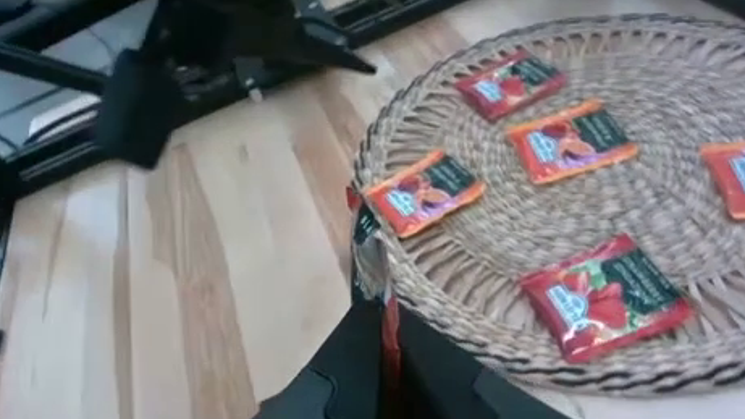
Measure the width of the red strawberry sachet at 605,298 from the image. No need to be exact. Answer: ~7 centimetres
